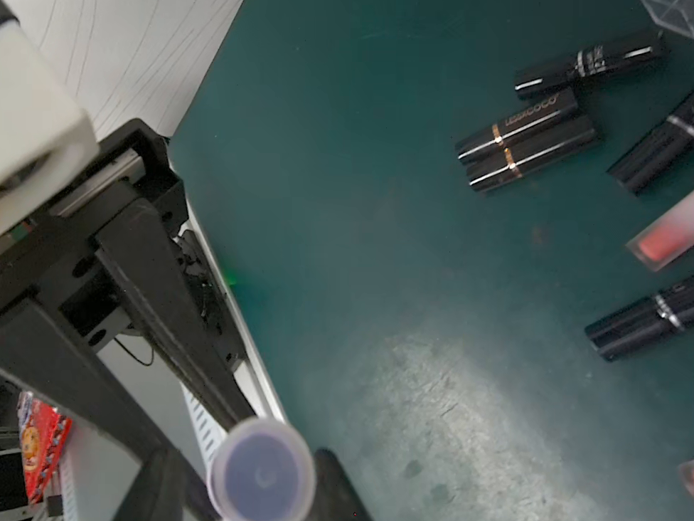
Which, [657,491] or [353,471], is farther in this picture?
[353,471]

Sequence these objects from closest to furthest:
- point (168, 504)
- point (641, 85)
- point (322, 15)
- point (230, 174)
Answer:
point (168, 504), point (641, 85), point (322, 15), point (230, 174)

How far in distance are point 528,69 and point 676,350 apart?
0.18 metres

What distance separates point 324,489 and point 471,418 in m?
0.29

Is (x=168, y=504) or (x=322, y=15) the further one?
(x=322, y=15)

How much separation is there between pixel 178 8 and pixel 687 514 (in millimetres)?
661

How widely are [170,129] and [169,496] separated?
0.73 metres

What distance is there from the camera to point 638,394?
0.31 m

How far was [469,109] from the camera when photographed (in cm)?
39.3

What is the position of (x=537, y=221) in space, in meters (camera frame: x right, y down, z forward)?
(0.118, -0.026, 0.352)

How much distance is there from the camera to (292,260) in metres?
0.48

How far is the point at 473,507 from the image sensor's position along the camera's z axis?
0.35m

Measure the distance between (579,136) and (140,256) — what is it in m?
0.28

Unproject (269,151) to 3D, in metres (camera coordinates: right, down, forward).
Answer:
(-0.089, -0.116, 0.534)

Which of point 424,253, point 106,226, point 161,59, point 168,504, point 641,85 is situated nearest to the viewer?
point 168,504

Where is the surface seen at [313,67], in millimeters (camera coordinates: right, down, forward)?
(-36, -195, 509)

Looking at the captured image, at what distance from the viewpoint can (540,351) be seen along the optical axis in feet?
1.12

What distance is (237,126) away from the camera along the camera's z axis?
0.58 metres

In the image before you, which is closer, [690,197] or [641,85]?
[690,197]

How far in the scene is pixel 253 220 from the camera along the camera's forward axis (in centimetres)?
53.1

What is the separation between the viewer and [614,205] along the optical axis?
1.073 ft

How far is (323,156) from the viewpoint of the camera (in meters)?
0.48

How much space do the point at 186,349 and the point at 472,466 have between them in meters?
0.26
